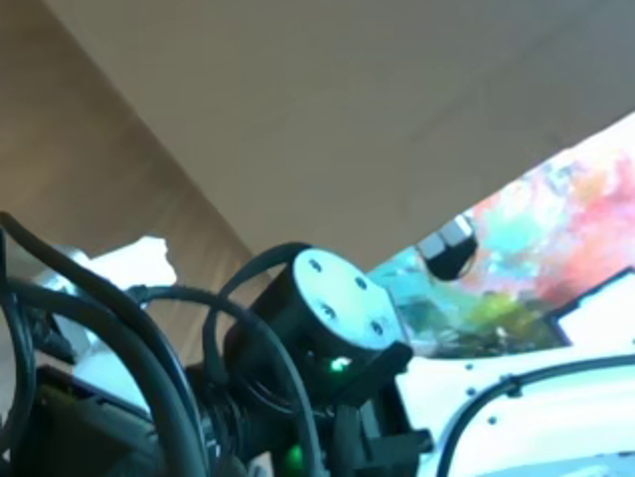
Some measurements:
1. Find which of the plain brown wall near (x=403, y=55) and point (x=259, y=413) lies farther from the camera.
the plain brown wall near (x=403, y=55)
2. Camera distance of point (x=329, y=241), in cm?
97.7 cm
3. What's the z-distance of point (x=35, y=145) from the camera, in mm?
659 mm
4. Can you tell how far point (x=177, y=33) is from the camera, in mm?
866 mm
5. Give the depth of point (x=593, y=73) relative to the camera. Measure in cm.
88.1 cm
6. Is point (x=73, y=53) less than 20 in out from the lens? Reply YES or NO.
NO
